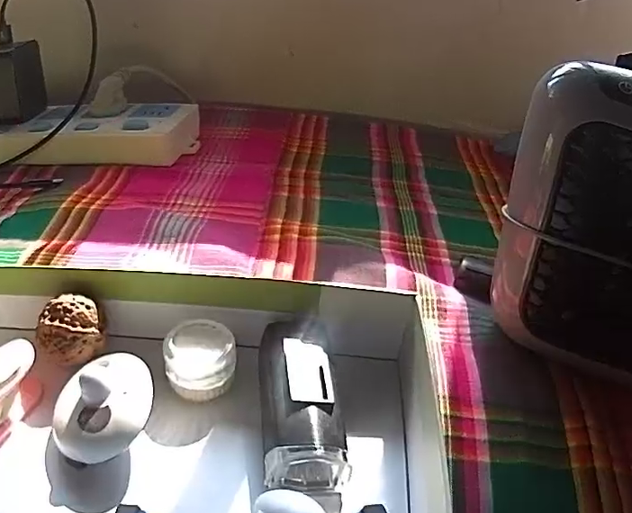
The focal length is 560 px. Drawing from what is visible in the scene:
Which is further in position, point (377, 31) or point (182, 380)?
point (377, 31)

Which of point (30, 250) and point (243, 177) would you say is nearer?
point (30, 250)

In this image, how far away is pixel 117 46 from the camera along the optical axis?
475mm

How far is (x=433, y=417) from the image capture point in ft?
0.529

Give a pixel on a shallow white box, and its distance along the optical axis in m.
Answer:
[417,398], 0.185 m

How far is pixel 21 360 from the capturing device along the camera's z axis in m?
0.180

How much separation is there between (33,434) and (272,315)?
103mm

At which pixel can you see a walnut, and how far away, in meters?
[70,319], 0.194 meters

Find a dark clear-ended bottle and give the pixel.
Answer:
(302,407)

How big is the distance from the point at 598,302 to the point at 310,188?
206 mm

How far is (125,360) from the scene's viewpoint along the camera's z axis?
185 millimetres

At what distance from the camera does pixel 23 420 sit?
7.11 inches

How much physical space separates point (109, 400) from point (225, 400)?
0.047 metres

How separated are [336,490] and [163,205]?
0.733 ft

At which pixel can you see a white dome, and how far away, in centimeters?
(103, 407), 16.6 centimeters

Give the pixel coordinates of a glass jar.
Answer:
[201, 357]

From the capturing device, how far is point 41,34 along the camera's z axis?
0.465m

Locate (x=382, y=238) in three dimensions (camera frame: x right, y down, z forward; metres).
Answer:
(0.038, -0.011, 0.318)

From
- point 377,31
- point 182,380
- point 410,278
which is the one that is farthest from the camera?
point 377,31

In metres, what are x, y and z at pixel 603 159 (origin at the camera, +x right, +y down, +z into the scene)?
(0.107, -0.041, 0.186)

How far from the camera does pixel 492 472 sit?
0.184 metres

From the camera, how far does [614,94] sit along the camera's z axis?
17.9cm

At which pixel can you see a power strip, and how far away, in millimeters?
[67, 141], 375 millimeters
